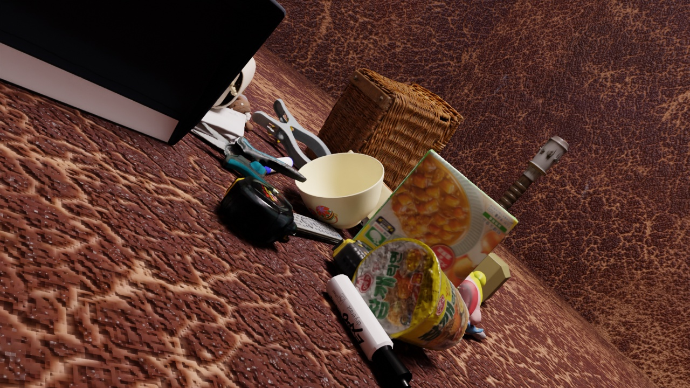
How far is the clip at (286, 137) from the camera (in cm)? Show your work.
Edge pixels: (275, 100), (326, 155)
Real size ≈ 13.1 cm
Size in pixels = √((326 − 275)² + (155 − 100)²) = 75 px
Focal length ≈ 490 px
Distance = focal length × real size ÷ size in pixels = 490 × 13.1 ÷ 75 = 85.6 cm
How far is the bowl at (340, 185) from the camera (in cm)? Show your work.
Edge pixels: (295, 183), (384, 183)
Real size ≈ 12.0 cm
Size in pixels = 384 − 295 = 89 px
Distance = focal length × real size ÷ size in pixels = 490 × 12.0 ÷ 89 = 66.1 cm
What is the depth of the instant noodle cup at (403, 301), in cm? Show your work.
Edge pixels: (378, 246), (446, 349)
Real size ≈ 12.5 cm
Size in pixels = √((446 − 378)² + (349 − 246)²) = 123 px
Distance = focal length × real size ÷ size in pixels = 490 × 12.5 ÷ 123 = 49.8 cm
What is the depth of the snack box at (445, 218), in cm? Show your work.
Edge pixels: (447, 161), (372, 248)
Real size ≈ 13.8 cm
Size in pixels = √((447 − 372)² + (248 − 161)²) = 115 px
Distance = focal length × real size ÷ size in pixels = 490 × 13.8 ÷ 115 = 58.8 cm
